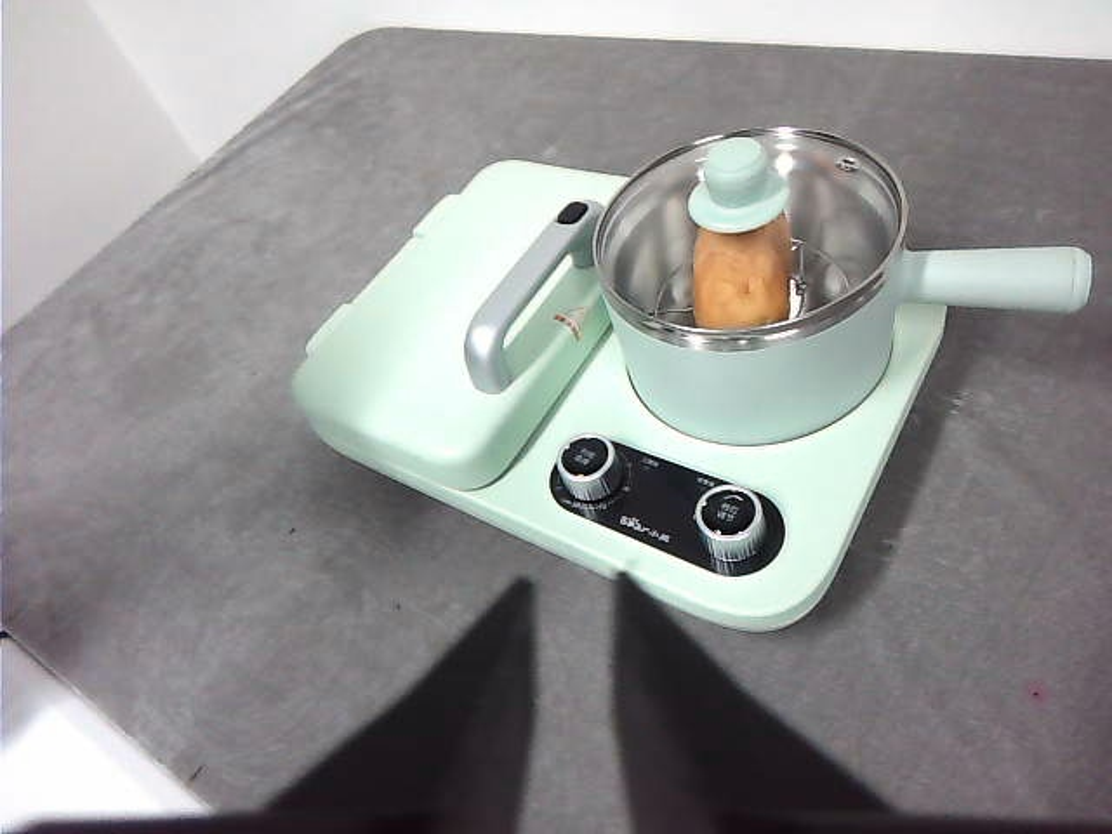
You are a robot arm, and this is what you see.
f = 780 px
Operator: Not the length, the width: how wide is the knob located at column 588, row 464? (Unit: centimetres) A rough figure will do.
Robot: 3 cm
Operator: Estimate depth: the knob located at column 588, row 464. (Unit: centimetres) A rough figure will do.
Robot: 42 cm
